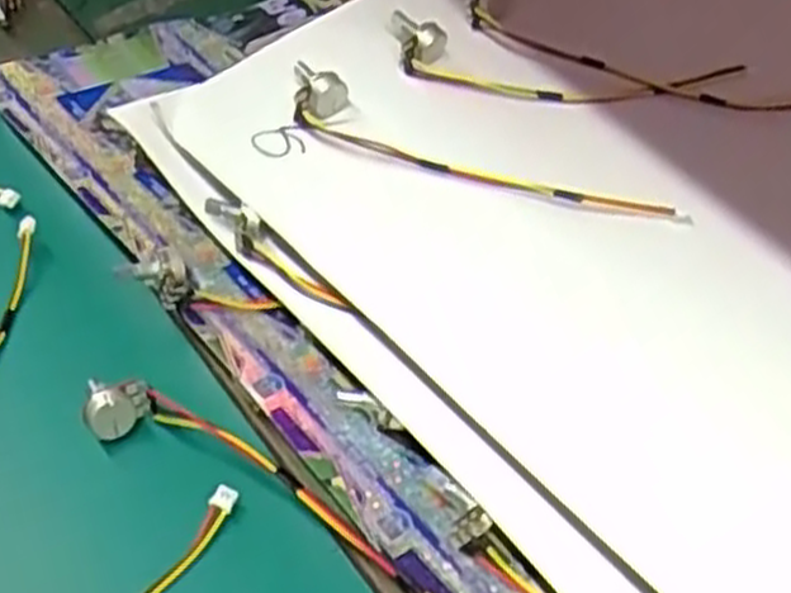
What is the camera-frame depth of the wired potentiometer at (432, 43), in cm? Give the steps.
Edges: (391, 16), (741, 73)
Actual span across the line of sight ≈ 14.6 cm
Span in the image = √((741 - 391)² + (73 - 16)²) = 355 px
Focal length ≈ 990 px
Depth = focal length × actual span / span in the image = 990 × 14.6 / 355 = 40.7 cm
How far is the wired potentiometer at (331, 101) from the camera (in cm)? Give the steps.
Edges: (296, 78), (688, 220)
Actual span across the line of sight ≈ 15.7 cm
Span in the image = √((688 - 296)² + (220 - 78)²) = 417 px
Depth = focal length × actual span / span in the image = 990 × 15.7 / 417 = 37.3 cm
